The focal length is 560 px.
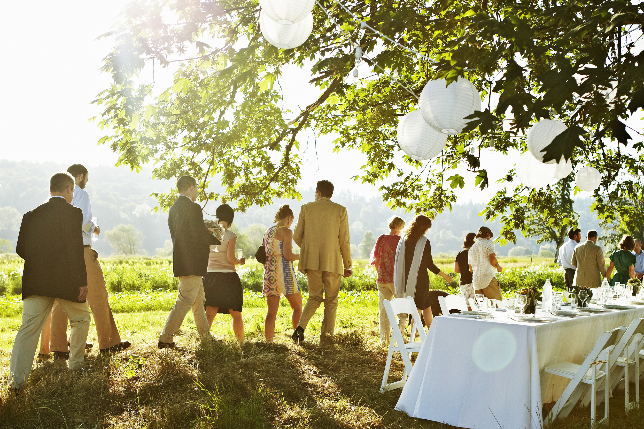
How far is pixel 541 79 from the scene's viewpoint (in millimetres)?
2398

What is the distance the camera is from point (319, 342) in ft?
23.7

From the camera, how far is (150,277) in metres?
19.5

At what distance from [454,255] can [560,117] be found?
248 feet

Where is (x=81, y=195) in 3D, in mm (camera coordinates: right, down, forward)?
(-2388, -184, 5865)

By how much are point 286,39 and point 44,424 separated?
3.27 metres

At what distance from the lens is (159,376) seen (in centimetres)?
513

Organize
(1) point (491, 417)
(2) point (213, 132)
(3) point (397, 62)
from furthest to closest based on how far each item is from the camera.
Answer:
(2) point (213, 132)
(3) point (397, 62)
(1) point (491, 417)

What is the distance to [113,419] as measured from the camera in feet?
14.1

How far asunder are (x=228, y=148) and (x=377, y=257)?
273 cm

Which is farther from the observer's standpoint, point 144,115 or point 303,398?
point 144,115

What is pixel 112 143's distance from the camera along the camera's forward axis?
809 centimetres

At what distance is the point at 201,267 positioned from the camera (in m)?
6.06

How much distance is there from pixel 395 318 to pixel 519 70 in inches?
127

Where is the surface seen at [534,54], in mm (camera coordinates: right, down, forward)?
(1135, -854, 2915)

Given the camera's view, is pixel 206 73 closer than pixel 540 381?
No

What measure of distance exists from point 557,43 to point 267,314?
4893 mm

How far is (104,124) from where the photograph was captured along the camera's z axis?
7.62m

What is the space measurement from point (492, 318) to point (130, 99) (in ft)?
16.0

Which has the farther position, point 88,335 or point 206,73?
point 88,335

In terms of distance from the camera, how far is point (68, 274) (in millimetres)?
4946

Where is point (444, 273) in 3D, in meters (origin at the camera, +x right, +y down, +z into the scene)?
(1.62, 0.78, 7.28)

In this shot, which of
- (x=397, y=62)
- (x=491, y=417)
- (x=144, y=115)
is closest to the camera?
(x=491, y=417)
